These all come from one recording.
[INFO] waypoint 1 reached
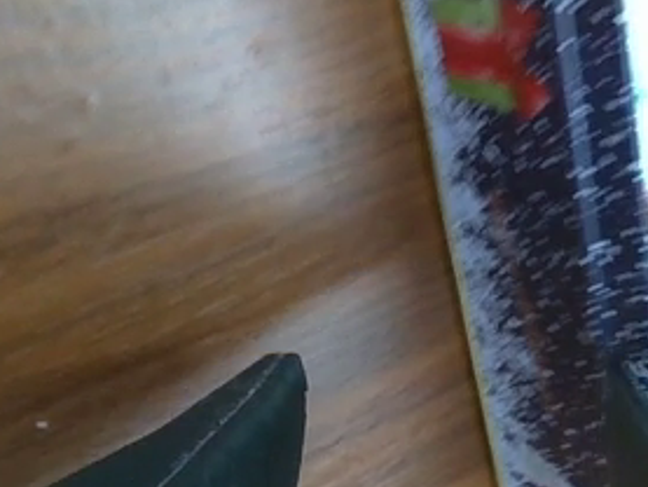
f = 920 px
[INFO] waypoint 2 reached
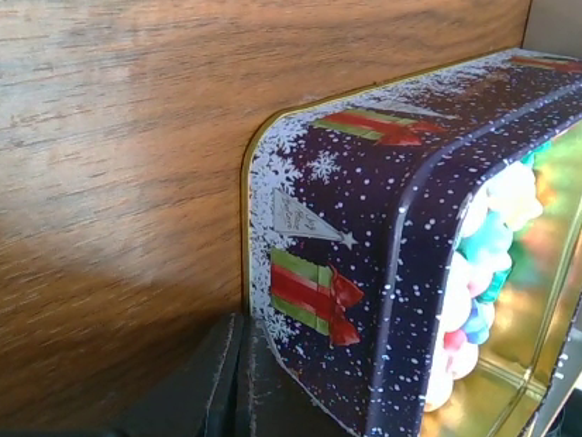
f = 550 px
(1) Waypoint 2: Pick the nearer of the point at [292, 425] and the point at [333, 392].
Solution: The point at [292, 425]
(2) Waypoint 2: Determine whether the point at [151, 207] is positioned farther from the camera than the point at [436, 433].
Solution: No
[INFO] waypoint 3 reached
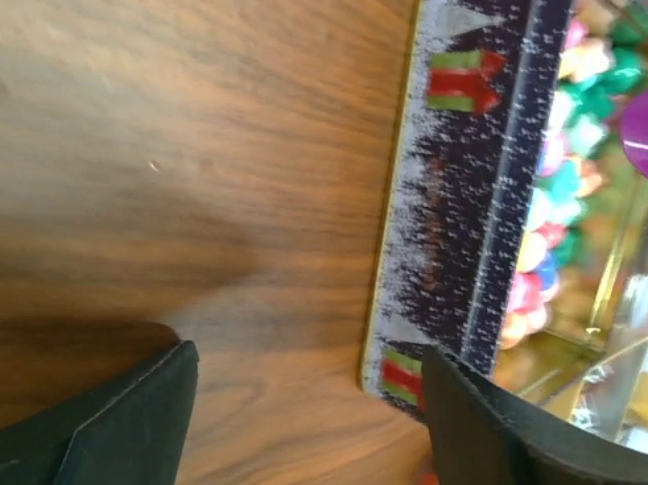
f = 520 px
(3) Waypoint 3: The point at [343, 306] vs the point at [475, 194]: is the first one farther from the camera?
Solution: Yes
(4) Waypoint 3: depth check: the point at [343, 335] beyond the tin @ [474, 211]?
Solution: Yes
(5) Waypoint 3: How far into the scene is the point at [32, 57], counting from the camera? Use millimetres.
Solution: 107 mm
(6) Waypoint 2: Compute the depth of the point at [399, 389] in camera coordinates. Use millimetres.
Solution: 123 mm
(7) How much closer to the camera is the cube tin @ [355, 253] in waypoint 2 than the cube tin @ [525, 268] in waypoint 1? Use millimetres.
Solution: 47 mm
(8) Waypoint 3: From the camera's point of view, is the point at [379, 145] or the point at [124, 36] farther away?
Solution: The point at [379, 145]
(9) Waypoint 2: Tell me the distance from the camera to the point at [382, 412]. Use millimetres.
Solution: 128 mm
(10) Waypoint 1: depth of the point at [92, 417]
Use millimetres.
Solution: 160 mm
